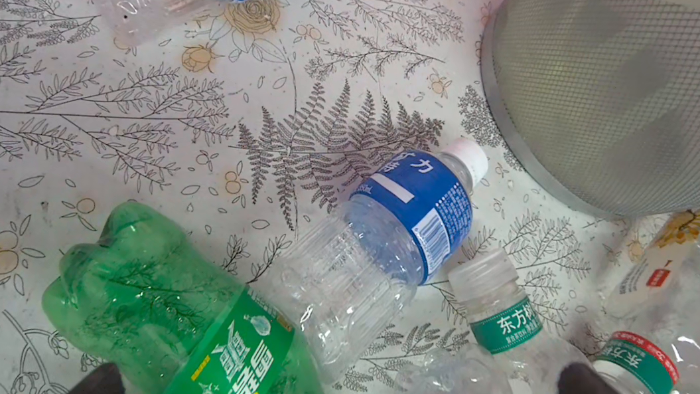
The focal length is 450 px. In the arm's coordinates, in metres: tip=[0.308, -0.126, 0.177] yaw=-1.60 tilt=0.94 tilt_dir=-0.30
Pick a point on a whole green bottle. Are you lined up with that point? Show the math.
Whole green bottle: pixel (144, 305)
Going straight down, the gripper lands at: (249, 373)
Offset right in the picture ≈ -0.046 m
Offset up in the picture ≈ 0.025 m
Picture right, in the arm's axes = (cos(yaw), sin(yaw)) = (cos(-1.60), sin(-1.60)) = (-0.029, -1.000)
Picture up, in the arm's axes = (-sin(yaw), cos(yaw)) = (1.000, -0.029)
Move = offset right * picture right + offset up * picture up = -0.046 * (-0.029, -1.000) + 0.025 * (1.000, -0.029) = (0.026, 0.045) m
New position = tip + move = (0.308, -0.126) + (0.026, 0.045) = (0.334, -0.081) m
Distance to move = sqrt(0.026^2 + 0.045^2) = 0.052 m
Lined up (within 0.02 m)? 0.052 >= 0.02, so no
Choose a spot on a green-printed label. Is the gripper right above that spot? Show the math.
Green-printed label: pixel (233, 369)
Going straight down, the gripper lands at: (249, 373)
Offset right in the picture ≈ -0.007 m
Offset up in the picture ≈ 0.002 m
Picture right, in the arm's axes = (cos(yaw), sin(yaw)) = (cos(-1.60), sin(-1.60)) = (-0.029, -1.000)
Picture up, in the arm's axes = (-sin(yaw), cos(yaw)) = (1.000, -0.029)
Move = offset right * picture right + offset up * picture up = -0.007 * (-0.029, -1.000) + 0.002 * (1.000, -0.029) = (0.002, 0.007) m
New position = tip + move = (0.308, -0.126) + (0.002, 0.007) = (0.310, -0.119) m
Distance to move = sqrt(0.002^2 + 0.007^2) = 0.007 m
Lined up (within 0.02 m)? 0.007 < 0.02, so yes
